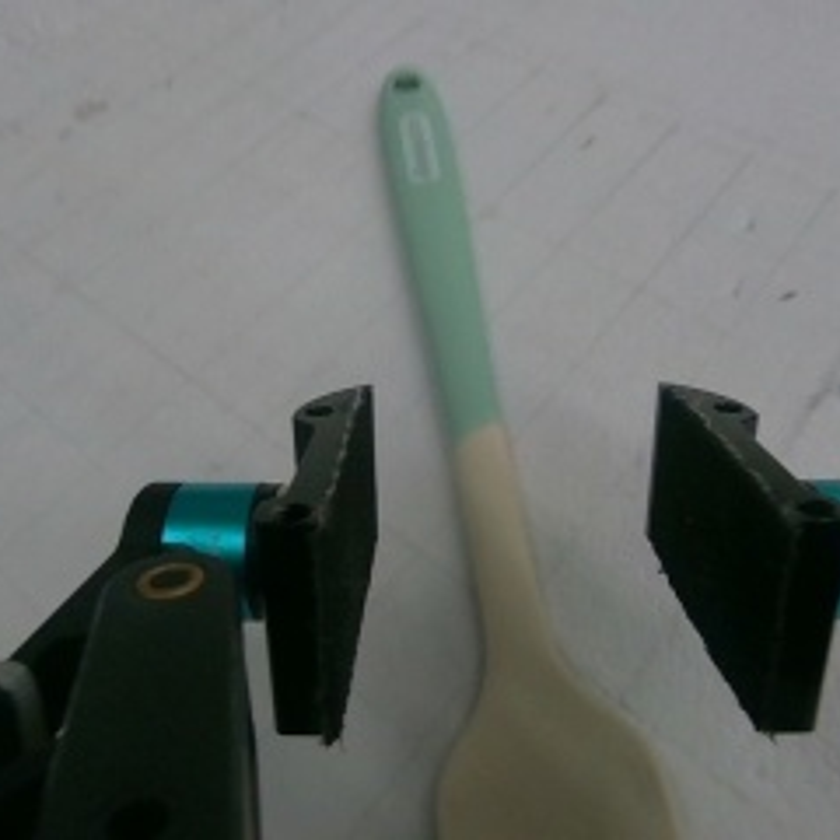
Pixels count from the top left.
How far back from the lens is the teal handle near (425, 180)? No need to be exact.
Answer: It's roughly 17 cm from the lens.
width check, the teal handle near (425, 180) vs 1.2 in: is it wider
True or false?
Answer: False
